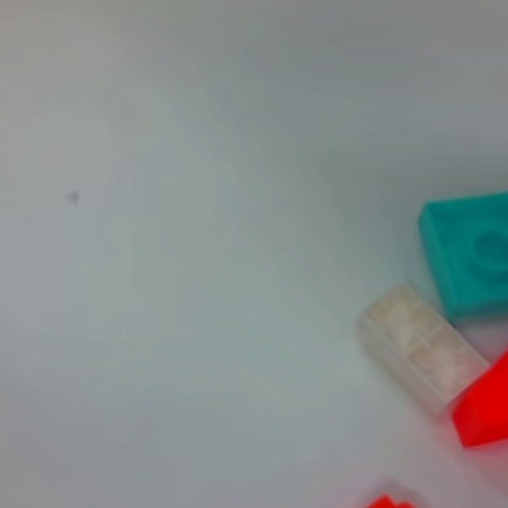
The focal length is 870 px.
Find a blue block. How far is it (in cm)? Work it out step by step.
Location: (491, 246)
Endpoints: (487, 196), (502, 311)
Size in the image = sqrt((502 - 487)^2 + (311 - 196)^2) = 116 px
Physical size: about 3.3 cm
Depth = focal length * physical size / size in the image = 870 * 3.3 / 116 = 24.8 cm
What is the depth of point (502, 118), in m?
0.266
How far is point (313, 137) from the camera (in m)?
0.257
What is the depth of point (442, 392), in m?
0.211
